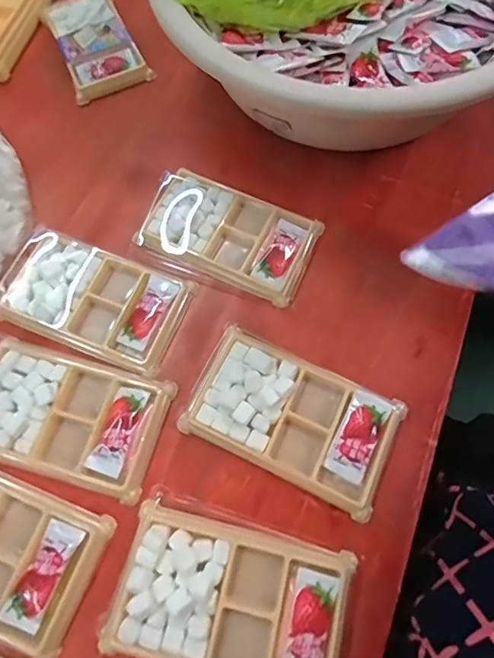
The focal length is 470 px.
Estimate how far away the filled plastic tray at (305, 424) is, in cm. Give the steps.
Edges: (200, 374), (384, 469)
True size ≈ 14.1 cm
Size in pixels = √((384 - 200)² + (469 - 374)²) = 207 px
Depth = focal length × true size / size in pixels = 470 × 14.1 / 207 = 32.0 cm
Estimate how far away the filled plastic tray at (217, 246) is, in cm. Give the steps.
Edges: (151, 205), (306, 267)
True size ≈ 13.6 cm
Size in pixels = √((306 - 151)² + (267 - 205)²) = 167 px
Depth = focal length × true size / size in pixels = 470 × 13.6 / 167 = 38.3 cm
